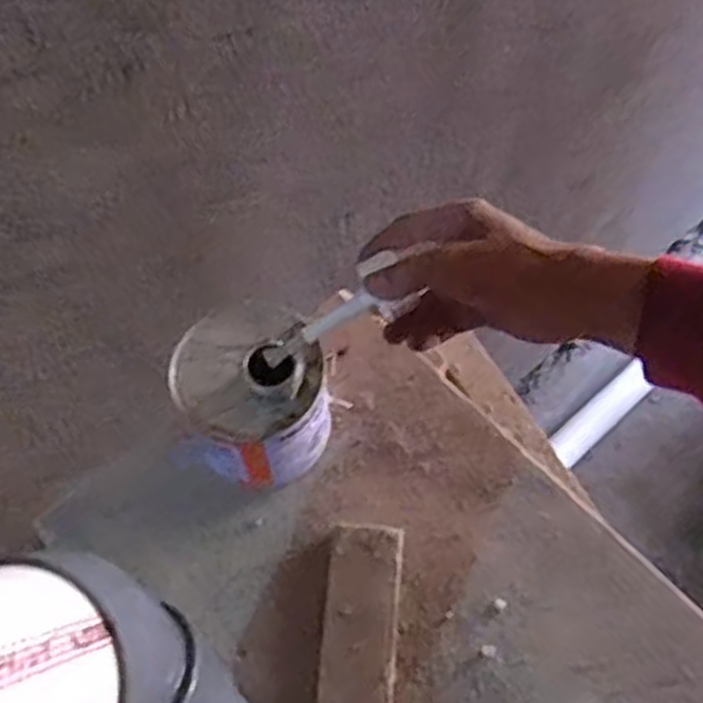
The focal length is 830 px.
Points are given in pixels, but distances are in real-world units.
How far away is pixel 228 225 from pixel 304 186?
10.5 centimetres

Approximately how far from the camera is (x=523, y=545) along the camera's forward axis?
1.874ft

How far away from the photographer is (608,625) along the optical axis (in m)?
0.546

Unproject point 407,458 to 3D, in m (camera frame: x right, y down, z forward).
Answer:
(0.040, 0.076, 0.603)

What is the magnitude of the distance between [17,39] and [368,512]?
0.456m

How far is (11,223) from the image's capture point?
2.477 ft

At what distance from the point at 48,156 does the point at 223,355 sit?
315mm

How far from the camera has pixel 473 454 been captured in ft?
1.982

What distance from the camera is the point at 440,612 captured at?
21.62 inches

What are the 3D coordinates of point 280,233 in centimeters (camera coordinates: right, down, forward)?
(-8.7, -14.3, 100.1)

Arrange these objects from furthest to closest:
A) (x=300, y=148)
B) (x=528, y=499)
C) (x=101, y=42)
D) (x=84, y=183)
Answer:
1. (x=300, y=148)
2. (x=84, y=183)
3. (x=101, y=42)
4. (x=528, y=499)

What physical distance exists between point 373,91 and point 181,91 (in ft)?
0.975

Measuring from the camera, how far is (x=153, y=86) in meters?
0.762

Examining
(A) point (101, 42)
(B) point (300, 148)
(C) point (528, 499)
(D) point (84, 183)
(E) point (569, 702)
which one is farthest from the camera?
(B) point (300, 148)

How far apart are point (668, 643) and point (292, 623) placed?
238 mm

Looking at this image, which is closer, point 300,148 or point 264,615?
point 264,615

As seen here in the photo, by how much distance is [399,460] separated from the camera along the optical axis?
0.602 meters

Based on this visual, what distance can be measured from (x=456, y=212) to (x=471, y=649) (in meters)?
0.276

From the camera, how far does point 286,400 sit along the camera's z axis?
525 millimetres

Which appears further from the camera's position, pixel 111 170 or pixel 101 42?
pixel 111 170

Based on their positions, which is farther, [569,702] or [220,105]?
[220,105]

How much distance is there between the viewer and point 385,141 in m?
1.036

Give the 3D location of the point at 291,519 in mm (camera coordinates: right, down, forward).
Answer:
(-41, 116, 580)
